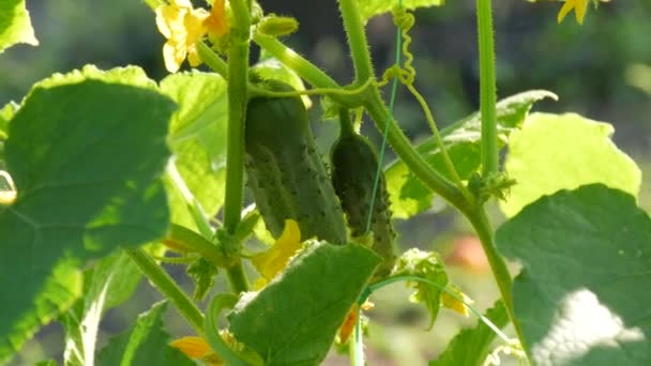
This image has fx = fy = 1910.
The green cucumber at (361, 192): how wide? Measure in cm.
Around 2.5 centimeters

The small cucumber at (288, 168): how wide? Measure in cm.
Around 4.1 centimeters

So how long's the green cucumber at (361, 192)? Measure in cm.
Around 9.1 centimeters

